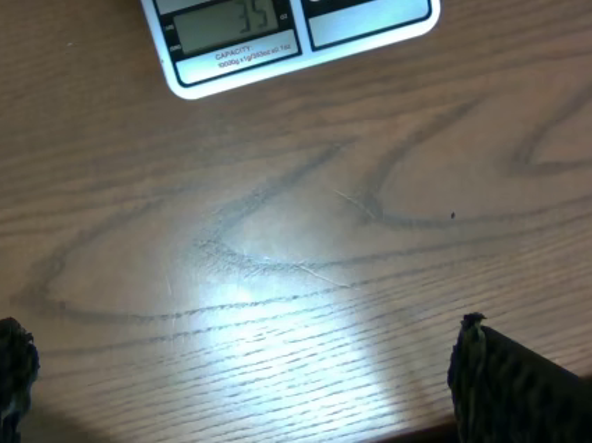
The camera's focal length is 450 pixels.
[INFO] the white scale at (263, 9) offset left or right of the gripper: 0.01 m right
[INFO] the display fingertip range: 0.19 m
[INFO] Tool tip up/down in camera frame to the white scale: up
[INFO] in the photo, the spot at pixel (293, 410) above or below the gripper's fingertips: below
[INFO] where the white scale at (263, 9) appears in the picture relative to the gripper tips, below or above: above
